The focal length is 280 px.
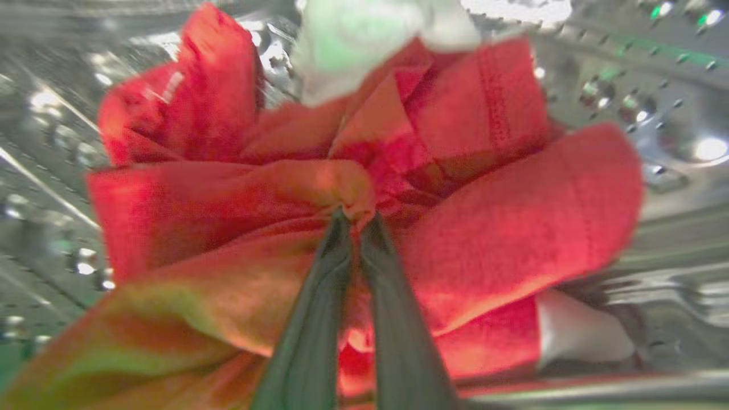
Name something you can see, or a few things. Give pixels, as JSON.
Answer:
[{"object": "clothes", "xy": [513, 227]}, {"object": "perforated steel drum", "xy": [672, 188]}]

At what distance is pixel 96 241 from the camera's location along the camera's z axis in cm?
18.8

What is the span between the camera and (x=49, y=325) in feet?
0.575
